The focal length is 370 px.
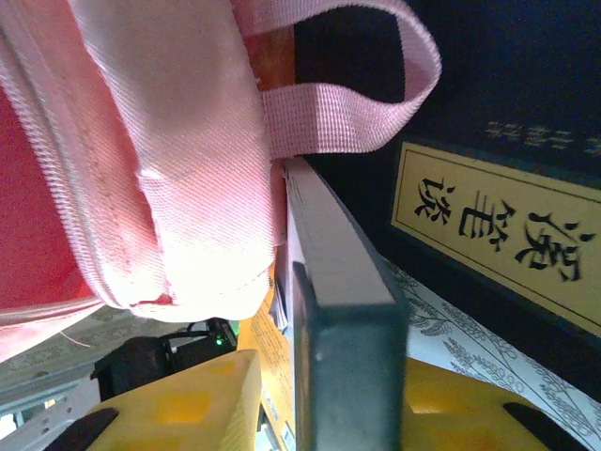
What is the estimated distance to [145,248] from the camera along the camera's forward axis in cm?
10.1

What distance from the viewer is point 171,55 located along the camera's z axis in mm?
85

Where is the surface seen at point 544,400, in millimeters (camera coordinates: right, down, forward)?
(71, 52, 107)

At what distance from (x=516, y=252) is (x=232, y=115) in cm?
8.0

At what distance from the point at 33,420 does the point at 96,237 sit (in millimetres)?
475

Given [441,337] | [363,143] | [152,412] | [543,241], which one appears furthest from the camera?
[441,337]

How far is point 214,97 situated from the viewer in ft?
0.293

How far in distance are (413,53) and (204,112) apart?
0.191 feet

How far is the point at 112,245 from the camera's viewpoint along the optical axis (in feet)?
0.316

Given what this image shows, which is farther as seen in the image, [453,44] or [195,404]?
[453,44]

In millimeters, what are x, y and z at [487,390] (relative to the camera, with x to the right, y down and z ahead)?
(34, 30, 67)

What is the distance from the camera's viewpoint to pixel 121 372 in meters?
0.405

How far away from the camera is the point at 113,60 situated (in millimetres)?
81

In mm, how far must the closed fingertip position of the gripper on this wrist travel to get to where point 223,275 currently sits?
34

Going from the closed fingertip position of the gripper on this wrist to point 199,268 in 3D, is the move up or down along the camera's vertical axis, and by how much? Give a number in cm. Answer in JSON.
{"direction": "up", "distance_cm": 2.4}

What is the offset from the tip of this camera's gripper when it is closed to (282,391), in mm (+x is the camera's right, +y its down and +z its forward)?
(-17, 89, 180)

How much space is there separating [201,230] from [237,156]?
0.022 meters

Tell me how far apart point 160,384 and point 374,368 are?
45 millimetres

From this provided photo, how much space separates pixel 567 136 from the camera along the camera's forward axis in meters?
0.078

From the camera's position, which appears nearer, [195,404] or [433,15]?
[195,404]

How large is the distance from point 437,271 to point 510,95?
0.056 metres

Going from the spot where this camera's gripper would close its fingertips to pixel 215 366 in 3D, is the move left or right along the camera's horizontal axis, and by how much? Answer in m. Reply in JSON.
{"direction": "left", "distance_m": 0.021}

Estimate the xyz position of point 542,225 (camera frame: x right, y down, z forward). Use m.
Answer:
(0.057, 0.000, 0.086)

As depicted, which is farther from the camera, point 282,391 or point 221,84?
point 282,391

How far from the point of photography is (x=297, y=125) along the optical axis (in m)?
0.100

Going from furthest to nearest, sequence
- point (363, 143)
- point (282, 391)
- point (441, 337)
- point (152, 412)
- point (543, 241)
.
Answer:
1. point (282, 391)
2. point (441, 337)
3. point (363, 143)
4. point (543, 241)
5. point (152, 412)

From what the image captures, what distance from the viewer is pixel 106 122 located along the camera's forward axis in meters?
0.089
